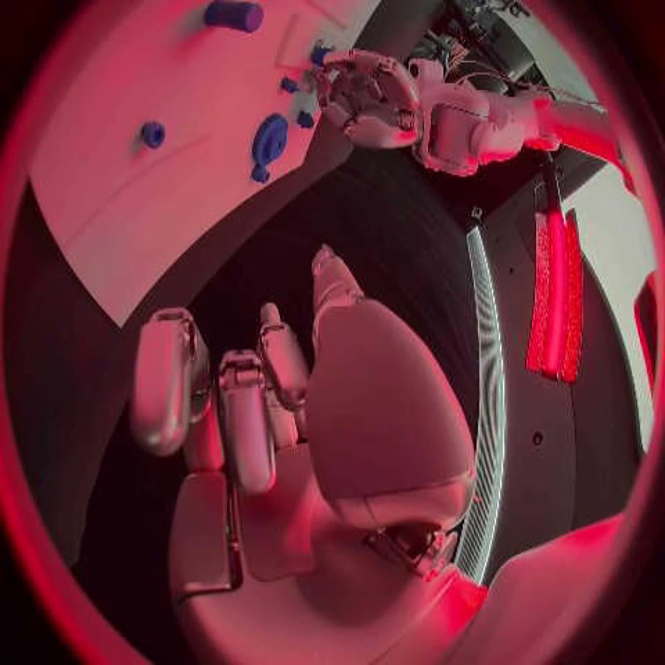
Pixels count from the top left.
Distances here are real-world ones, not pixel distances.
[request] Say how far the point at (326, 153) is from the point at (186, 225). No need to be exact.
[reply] 421mm.
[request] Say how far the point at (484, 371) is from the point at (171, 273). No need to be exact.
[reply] 1750mm.
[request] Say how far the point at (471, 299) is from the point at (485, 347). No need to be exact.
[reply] 420mm.
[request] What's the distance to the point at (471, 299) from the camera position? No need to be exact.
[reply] 1459mm.
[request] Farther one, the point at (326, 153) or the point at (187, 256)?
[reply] The point at (326, 153).
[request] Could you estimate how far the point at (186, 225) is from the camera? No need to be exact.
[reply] 161mm.
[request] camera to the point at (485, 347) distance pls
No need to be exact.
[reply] 1229mm.
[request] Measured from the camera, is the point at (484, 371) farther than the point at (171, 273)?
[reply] Yes.
